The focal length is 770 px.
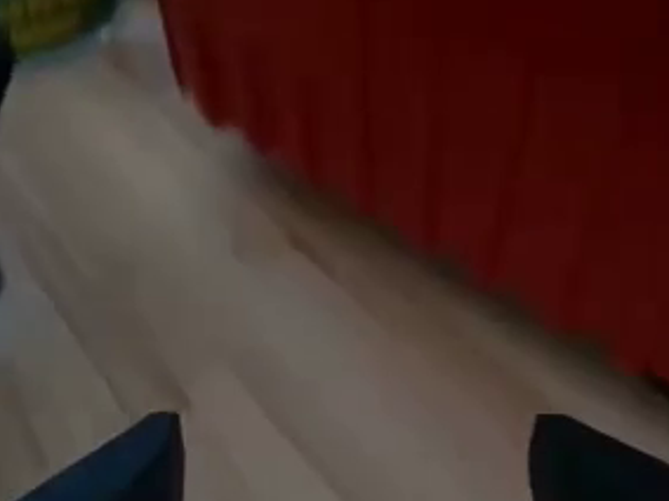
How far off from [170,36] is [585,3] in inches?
8.55

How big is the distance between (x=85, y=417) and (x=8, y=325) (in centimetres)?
6.9

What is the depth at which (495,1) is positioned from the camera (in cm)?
22.4

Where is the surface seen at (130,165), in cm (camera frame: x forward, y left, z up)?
(42.0, 11.2, 4.6)

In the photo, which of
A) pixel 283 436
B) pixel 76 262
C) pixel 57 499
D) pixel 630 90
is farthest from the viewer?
pixel 76 262

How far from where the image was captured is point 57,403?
0.32 m

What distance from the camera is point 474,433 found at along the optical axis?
0.30 meters

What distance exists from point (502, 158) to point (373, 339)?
0.11 meters

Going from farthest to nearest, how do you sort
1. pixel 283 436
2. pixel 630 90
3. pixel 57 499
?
pixel 283 436
pixel 630 90
pixel 57 499

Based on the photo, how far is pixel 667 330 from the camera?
0.25m

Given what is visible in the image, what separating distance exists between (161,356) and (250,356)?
0.04 meters

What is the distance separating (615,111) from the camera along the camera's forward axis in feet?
0.71

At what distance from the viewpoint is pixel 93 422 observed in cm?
30.8

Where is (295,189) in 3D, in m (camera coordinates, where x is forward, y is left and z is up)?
(0.402, 0.021, 0.031)

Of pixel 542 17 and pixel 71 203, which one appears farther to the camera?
pixel 71 203

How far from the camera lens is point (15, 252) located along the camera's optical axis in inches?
14.88

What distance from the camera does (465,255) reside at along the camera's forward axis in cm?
30.4

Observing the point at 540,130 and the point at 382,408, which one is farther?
the point at 382,408

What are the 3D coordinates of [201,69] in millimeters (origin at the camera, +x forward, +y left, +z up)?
(358, 62, 83)

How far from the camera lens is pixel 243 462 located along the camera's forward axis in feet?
0.97

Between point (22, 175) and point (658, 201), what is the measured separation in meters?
0.33

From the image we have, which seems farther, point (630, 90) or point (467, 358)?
point (467, 358)

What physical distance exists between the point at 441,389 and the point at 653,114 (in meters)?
0.14
